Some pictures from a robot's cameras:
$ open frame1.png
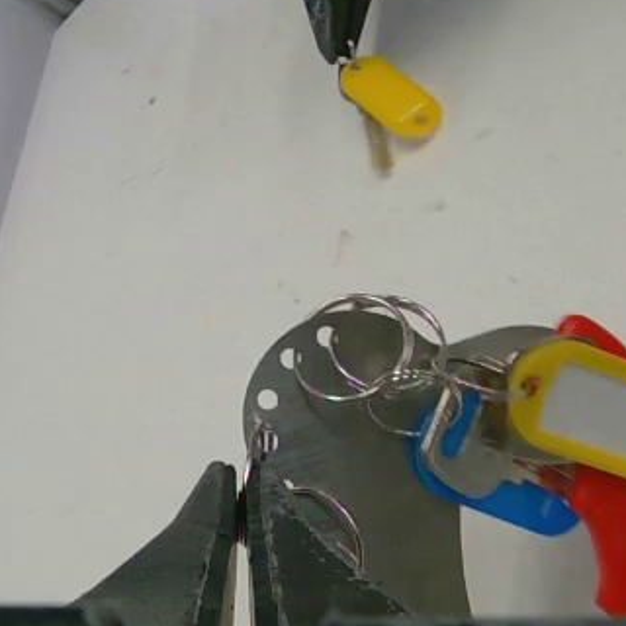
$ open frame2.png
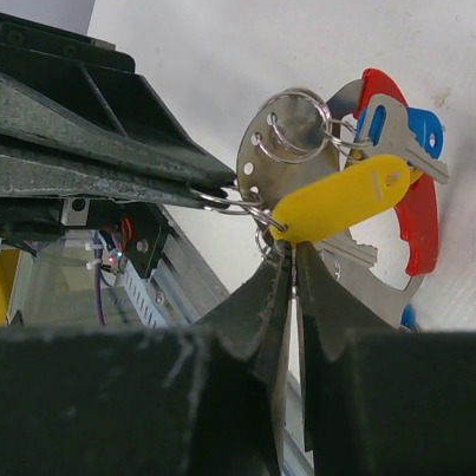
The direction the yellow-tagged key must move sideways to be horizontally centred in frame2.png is left.
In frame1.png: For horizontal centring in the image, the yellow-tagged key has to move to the left.
